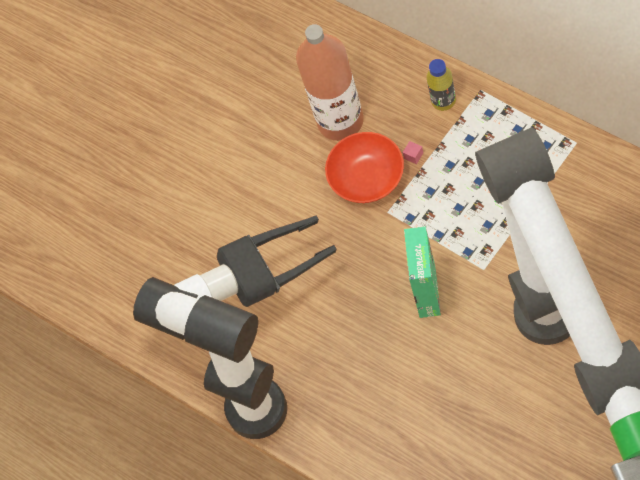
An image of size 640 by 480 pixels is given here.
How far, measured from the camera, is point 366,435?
296.7cm

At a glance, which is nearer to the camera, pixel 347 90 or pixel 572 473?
pixel 572 473

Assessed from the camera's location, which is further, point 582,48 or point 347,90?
point 582,48

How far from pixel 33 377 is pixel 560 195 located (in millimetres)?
1422

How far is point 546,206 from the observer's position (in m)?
2.638

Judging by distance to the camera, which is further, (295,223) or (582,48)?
(582,48)

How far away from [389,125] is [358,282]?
31.8cm

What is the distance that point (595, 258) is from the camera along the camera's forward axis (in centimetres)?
303.8

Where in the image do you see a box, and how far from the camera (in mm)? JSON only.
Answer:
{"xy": [422, 272], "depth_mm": 2891}

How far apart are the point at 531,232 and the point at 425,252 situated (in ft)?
0.980

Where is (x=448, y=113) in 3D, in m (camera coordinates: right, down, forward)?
(0.236, -0.233, 3.203)

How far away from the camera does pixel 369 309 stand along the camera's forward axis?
3064 millimetres

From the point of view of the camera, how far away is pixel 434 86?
123.29 inches

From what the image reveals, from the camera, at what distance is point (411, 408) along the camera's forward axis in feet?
9.759

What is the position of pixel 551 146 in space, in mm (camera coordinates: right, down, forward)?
(418, -169, 3142)

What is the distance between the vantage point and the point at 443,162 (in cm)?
316.2

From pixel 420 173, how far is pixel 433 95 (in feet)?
0.473

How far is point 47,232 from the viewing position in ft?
10.593

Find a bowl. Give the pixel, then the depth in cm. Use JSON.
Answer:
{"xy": [364, 167], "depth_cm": 317.9}
